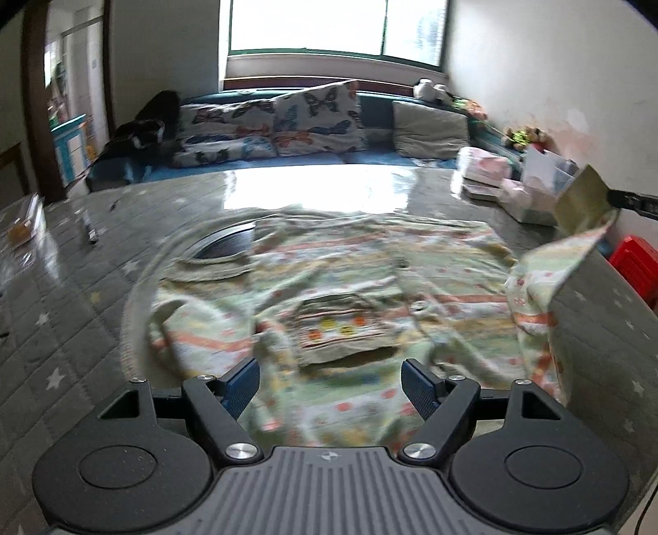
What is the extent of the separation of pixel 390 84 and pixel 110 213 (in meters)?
2.346

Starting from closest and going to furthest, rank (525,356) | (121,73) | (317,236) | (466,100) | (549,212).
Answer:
(525,356) → (317,236) → (549,212) → (121,73) → (466,100)

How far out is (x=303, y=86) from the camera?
6.194 feet

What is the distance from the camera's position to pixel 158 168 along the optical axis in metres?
1.376

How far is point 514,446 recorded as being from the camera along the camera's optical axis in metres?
0.055

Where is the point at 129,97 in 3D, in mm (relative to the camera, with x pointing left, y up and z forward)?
(1332, 1265, 1381)

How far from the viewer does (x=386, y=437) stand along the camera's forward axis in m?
0.181

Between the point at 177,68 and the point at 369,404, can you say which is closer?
the point at 369,404

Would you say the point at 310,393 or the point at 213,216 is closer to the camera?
the point at 310,393

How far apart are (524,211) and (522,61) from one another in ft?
7.079

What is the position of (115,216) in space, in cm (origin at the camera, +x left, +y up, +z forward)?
(34.6, 11.8, 39.1)

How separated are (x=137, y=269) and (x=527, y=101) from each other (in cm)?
249.0

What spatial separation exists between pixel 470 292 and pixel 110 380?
0.353m

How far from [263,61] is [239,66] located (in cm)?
20.4

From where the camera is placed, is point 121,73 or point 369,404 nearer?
point 369,404

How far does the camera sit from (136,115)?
1354mm

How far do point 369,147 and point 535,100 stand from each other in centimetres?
132.6

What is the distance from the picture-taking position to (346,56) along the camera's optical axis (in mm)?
2090

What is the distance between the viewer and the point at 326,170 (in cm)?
55.2

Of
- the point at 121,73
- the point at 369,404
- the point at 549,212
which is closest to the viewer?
the point at 369,404

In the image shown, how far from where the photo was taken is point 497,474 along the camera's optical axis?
0.047 metres

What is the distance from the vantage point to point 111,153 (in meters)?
1.045

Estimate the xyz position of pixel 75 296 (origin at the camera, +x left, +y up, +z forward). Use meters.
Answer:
(0.289, -0.008, 0.256)
